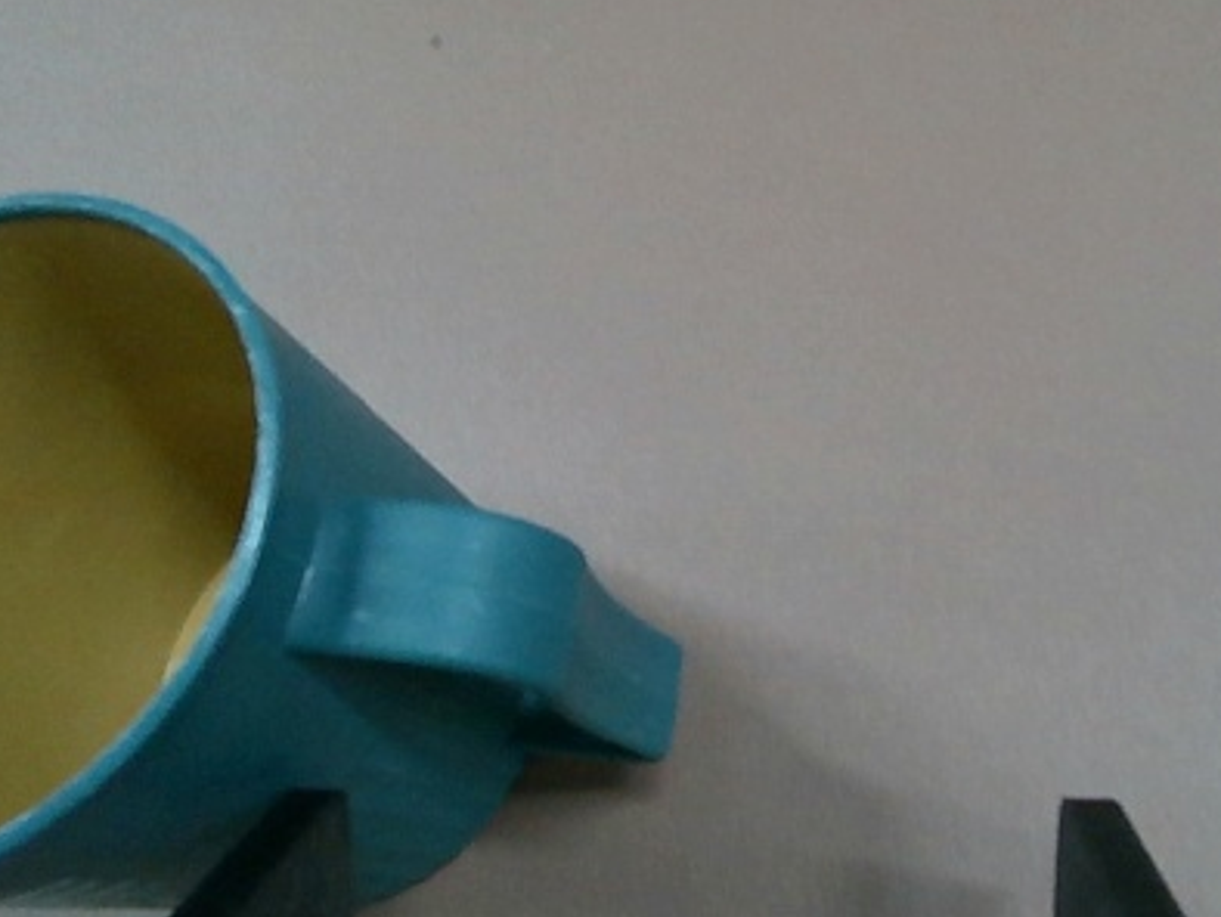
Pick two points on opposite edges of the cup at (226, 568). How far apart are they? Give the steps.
Physical size ≈ 6.5 cm
Opposite edges: (224, 272), (229, 842)
Size in the image = √((229 - 224)² + (842 - 272)²) = 570 px
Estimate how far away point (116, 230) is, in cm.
14.0
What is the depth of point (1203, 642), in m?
0.194
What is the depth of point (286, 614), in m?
0.123
